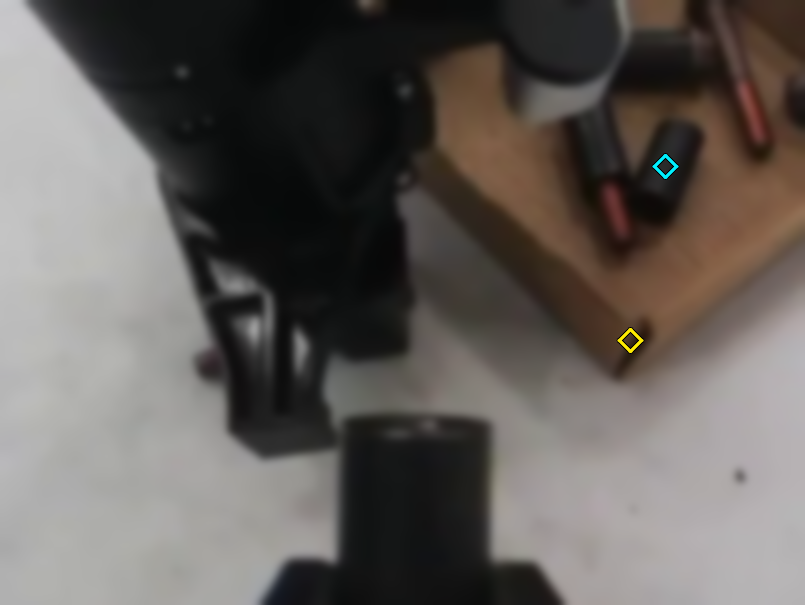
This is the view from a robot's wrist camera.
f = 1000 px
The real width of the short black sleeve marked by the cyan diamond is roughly 1.7 cm.
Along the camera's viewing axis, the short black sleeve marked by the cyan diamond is 33.5 cm out.
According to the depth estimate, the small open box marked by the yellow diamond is 29.7 cm from the camera.
